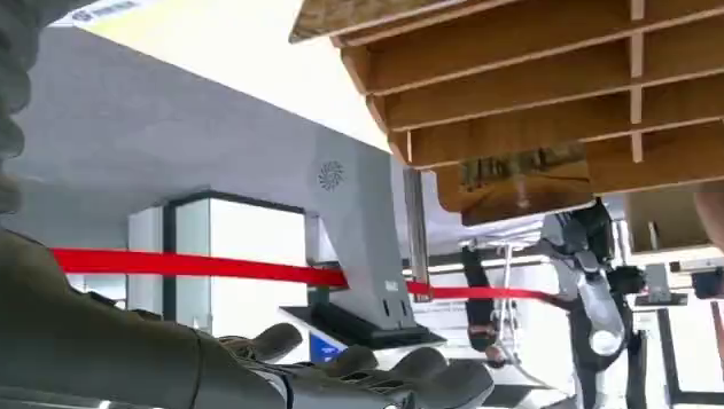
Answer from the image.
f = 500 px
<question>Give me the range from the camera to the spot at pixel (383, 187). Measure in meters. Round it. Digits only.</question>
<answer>1.6</answer>
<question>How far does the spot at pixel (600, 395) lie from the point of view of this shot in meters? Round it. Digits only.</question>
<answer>1.7</answer>
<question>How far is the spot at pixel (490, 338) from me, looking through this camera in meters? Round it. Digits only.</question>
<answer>6.7</answer>
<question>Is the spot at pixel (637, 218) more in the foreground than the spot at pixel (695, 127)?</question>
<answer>No.</answer>
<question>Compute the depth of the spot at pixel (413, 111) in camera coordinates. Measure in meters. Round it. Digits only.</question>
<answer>0.2</answer>
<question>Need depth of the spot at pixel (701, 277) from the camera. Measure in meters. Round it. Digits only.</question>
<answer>4.4</answer>
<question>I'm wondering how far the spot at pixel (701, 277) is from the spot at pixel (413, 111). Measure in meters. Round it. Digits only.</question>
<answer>5.1</answer>
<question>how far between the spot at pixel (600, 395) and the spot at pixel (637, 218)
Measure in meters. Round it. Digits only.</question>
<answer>1.1</answer>
